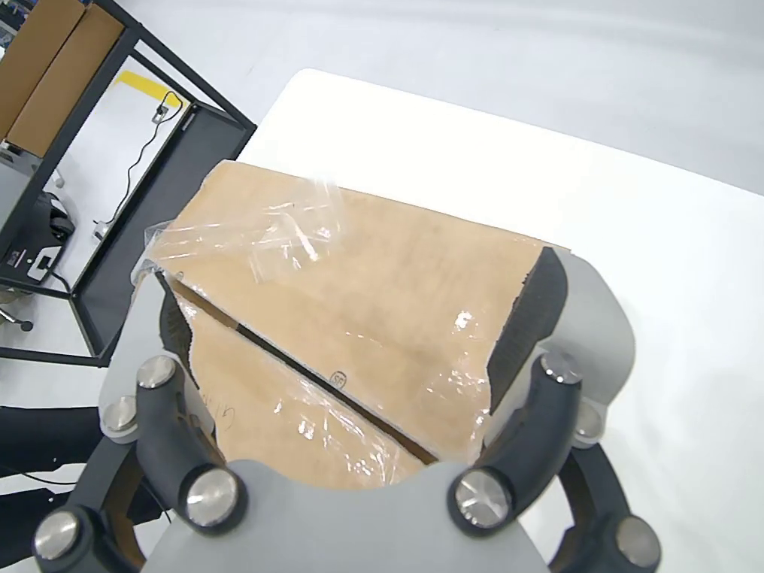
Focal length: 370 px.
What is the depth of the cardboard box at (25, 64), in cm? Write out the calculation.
Actual size ≈ 6.9 cm
Opposite edges: (6, 53), (42, 75)
Apparent size = sqrt((42 - 6)^2 + (75 - 53)^2) = 42 px
Depth = focal length * actual size / apparent size = 370 * 6.9 / 42 = 60.8 cm
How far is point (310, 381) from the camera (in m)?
0.23
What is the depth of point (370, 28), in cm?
148.9
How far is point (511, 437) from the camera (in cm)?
6.5
